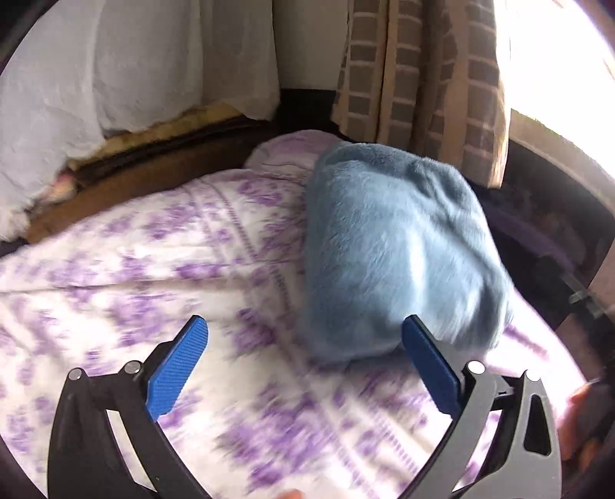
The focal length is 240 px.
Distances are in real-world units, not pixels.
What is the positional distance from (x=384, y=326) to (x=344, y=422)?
76 millimetres

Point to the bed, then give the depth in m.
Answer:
(127, 268), 0.190 m

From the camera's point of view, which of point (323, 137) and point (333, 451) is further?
point (323, 137)

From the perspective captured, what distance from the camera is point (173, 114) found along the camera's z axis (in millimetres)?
395

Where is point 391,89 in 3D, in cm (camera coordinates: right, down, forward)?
(12.4, -23.4, 26.3)

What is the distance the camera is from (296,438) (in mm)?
119

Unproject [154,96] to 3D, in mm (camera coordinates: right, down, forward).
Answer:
(-311, -325, 335)

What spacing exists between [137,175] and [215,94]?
0.849ft

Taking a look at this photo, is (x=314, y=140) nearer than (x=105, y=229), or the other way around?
(x=105, y=229)

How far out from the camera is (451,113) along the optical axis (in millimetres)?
227

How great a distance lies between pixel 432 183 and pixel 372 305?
0.391 feet

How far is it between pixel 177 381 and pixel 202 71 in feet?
1.927

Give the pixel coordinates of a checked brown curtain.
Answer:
(418, 77)

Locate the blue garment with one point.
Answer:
(399,245)

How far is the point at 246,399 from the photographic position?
0.139 m

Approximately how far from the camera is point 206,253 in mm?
219

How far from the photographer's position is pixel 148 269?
0.195 metres

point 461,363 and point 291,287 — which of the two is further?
point 291,287

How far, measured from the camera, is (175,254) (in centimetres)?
21.1

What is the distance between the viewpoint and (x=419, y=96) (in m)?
0.254
